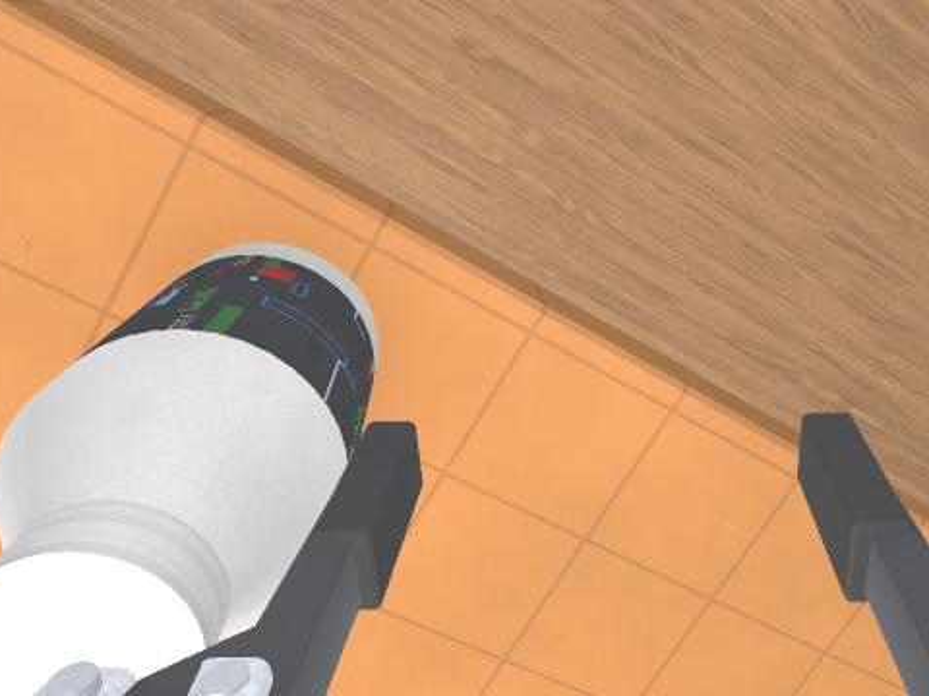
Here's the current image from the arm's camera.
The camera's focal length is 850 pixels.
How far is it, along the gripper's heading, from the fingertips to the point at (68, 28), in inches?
4.0 inches
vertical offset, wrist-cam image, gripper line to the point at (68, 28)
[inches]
2.3 inches up
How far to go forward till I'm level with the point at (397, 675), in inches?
3.2 inches
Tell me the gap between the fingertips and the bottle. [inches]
2.5 inches
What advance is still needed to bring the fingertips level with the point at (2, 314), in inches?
3.1 inches
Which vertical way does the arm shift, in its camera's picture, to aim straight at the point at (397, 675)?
down
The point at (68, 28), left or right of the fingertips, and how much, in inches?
5.1 inches to the left
